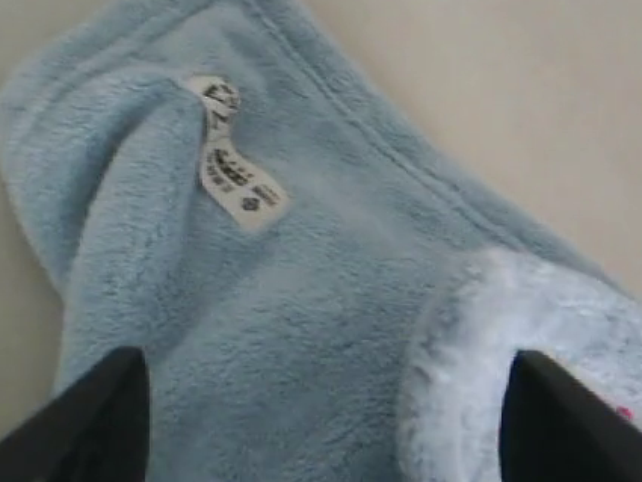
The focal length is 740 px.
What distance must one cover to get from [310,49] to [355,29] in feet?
0.095

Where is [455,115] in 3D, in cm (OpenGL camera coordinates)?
(5.4, 5.0, -29.4)

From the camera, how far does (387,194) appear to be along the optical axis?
261mm

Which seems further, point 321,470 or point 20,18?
point 20,18

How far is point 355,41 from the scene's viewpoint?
29.1cm

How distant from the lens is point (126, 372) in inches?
4.15

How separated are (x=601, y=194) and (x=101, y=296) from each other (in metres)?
0.200

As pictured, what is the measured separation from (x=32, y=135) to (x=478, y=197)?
0.499ft

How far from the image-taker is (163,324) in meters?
0.222

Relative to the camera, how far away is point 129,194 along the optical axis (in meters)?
0.229

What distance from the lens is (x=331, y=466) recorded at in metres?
0.203

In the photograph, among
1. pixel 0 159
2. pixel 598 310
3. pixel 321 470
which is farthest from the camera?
pixel 0 159

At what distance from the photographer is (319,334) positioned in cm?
22.6

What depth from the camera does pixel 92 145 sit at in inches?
9.06

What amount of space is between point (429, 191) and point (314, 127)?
4.7 cm

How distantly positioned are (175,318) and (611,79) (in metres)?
0.221

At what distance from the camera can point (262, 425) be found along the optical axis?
21.0 centimetres

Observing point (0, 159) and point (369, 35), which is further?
point (369, 35)

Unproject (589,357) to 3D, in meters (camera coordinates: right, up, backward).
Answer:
(0.063, -0.027, -0.176)

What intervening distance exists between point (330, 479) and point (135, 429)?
0.105m

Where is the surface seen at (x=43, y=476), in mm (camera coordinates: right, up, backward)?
(-29, -24, -80)

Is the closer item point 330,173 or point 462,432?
point 462,432

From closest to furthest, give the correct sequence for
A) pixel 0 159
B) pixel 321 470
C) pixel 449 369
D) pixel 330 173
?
1. pixel 449 369
2. pixel 321 470
3. pixel 0 159
4. pixel 330 173
